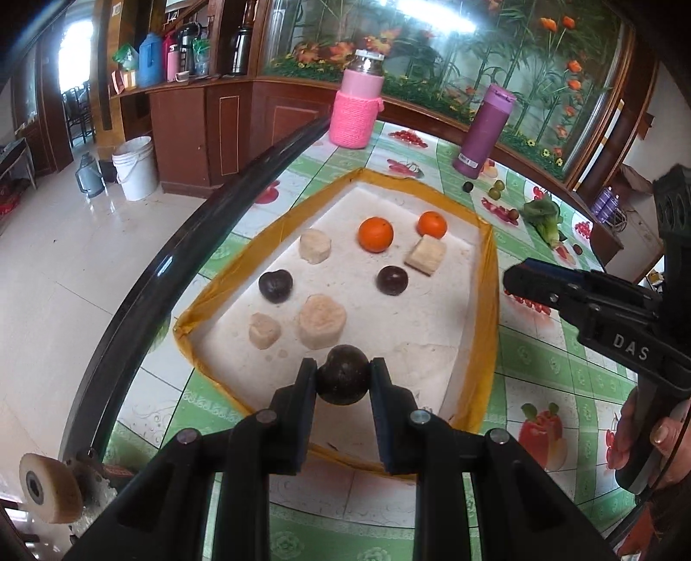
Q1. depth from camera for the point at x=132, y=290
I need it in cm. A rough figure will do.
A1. around 19cm

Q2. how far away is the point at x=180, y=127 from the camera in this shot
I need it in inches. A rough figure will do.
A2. around 40in

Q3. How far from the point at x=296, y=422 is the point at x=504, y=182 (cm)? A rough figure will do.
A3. around 69cm

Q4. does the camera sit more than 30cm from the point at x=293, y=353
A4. no

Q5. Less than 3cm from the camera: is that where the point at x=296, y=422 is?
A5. no

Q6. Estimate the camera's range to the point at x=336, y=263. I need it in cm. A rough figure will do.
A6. around 25cm

